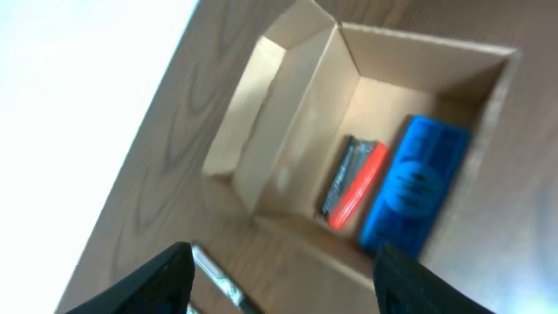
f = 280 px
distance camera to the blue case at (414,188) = 263mm
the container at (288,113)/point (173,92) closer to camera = the container at (288,113)
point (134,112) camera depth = 474mm
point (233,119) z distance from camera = 374mm
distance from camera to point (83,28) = 370mm
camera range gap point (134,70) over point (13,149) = 86mm
